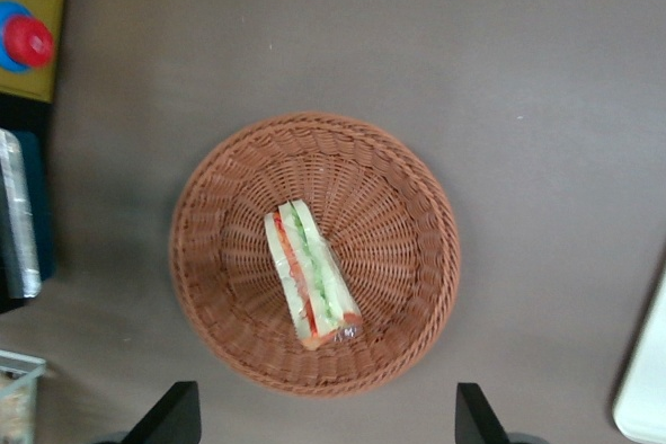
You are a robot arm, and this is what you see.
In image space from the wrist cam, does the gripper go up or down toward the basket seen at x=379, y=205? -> up
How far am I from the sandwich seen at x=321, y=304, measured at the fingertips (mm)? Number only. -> 231
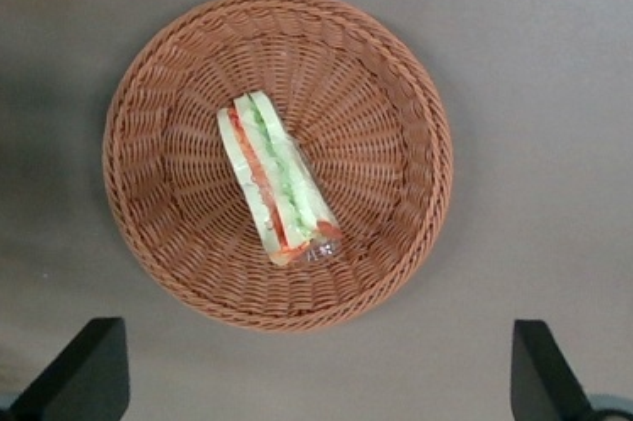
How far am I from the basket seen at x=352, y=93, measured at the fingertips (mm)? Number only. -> 422
